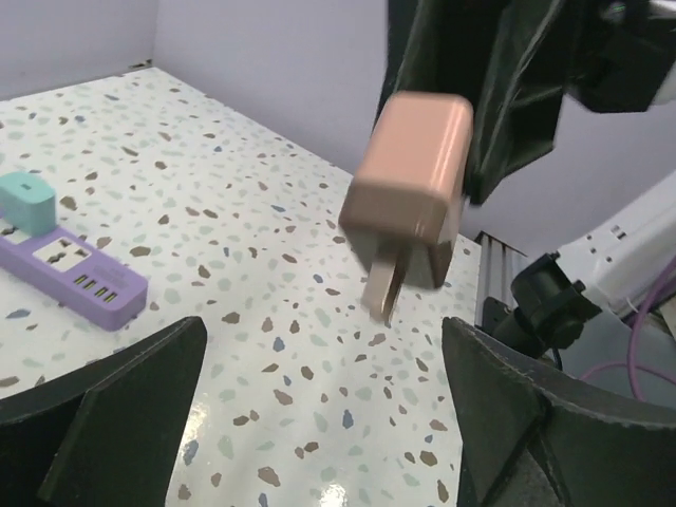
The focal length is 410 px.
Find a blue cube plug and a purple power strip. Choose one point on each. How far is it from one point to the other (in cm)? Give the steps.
Blue cube plug: at (26, 195), depth ≈ 35.2 cm
Purple power strip: at (57, 263), depth ≈ 36.4 cm
Offset in the image plane ≈ 6.1 cm
Depth offset = 36.4 − 35.2 = 1.2 cm
Total distance = √(offset in the image plane² + depth offset²) = √(6.1² + 1.2²) = 6.2 cm
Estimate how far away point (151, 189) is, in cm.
52.9
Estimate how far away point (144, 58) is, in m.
0.792
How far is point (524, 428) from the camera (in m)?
0.083
